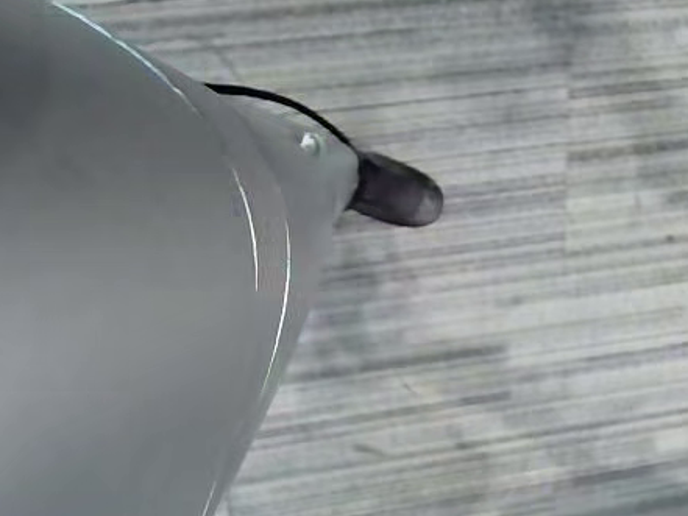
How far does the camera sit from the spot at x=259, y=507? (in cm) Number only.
65.4
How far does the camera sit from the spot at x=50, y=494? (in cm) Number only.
8.4
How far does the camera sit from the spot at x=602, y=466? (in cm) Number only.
68.0
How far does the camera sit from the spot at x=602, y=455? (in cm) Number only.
67.6
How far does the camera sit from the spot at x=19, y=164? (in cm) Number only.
6.5
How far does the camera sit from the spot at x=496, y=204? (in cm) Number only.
60.3
